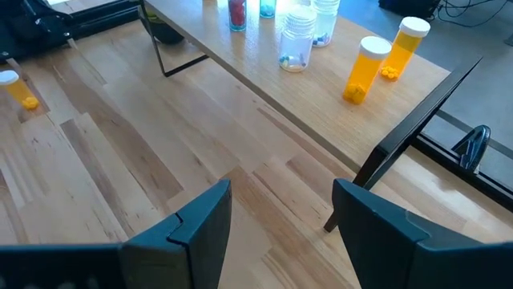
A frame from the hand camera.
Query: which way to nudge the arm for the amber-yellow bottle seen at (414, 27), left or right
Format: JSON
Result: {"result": "right"}
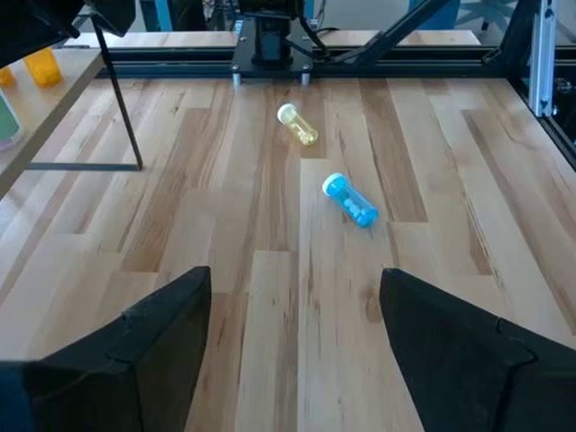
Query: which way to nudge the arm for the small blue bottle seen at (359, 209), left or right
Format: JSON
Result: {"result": "right"}
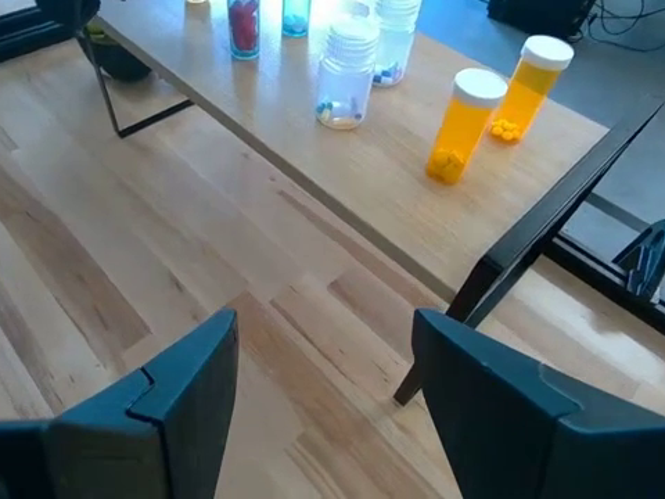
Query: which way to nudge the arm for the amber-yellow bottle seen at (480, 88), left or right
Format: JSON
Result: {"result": "right"}
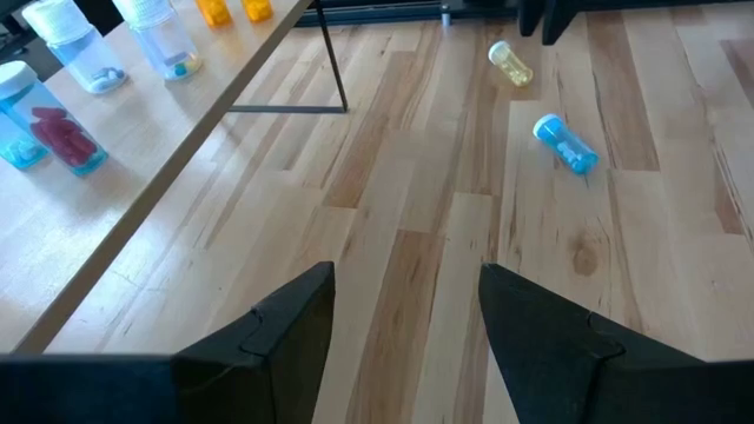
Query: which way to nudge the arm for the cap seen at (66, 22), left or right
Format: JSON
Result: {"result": "left"}
